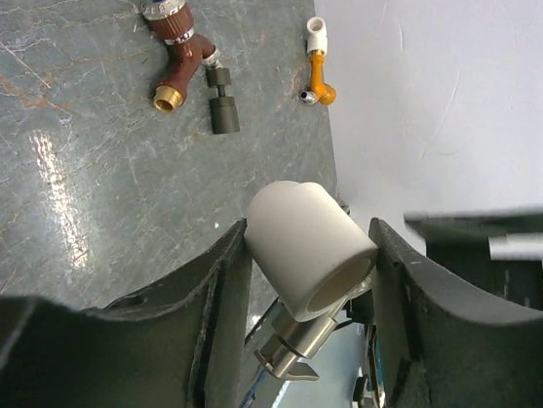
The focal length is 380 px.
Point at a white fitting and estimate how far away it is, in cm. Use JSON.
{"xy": [310, 251], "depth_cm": 11.1}
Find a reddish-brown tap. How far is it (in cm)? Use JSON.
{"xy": [168, 12], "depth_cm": 32.3}
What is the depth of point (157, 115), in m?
0.346
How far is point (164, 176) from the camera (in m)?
0.350
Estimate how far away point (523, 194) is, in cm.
79.6
